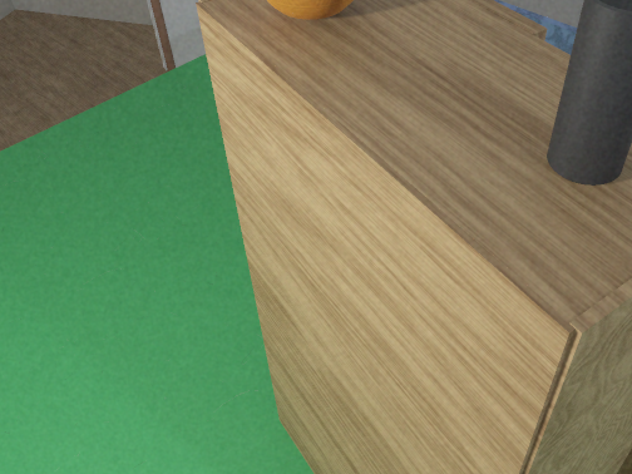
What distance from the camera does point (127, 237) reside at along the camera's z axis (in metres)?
1.12

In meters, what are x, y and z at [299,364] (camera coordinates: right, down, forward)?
(-0.015, 0.124, 0.634)

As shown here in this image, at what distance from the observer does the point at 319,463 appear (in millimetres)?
759

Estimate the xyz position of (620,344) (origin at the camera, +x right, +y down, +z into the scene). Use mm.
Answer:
(136, 48, 275)

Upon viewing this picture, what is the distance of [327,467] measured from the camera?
725 millimetres

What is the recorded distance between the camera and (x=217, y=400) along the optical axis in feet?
2.94

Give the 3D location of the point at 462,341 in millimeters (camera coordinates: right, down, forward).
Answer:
(73, 52, 312)

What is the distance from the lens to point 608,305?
0.24m

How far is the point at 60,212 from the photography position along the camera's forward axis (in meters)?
1.18

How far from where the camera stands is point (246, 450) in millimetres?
842

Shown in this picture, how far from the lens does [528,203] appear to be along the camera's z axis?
0.925 ft

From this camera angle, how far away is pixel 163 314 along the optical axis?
1.00 metres
